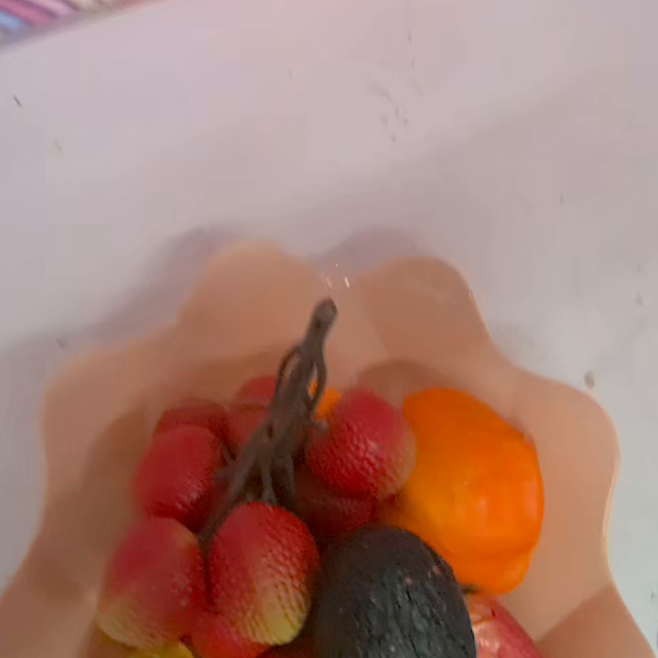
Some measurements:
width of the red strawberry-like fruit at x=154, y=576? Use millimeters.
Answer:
33
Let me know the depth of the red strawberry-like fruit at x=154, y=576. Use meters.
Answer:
0.215
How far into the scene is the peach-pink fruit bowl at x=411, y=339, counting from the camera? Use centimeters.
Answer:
34.0
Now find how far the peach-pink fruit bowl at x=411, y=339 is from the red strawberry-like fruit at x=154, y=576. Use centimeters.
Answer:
16.8
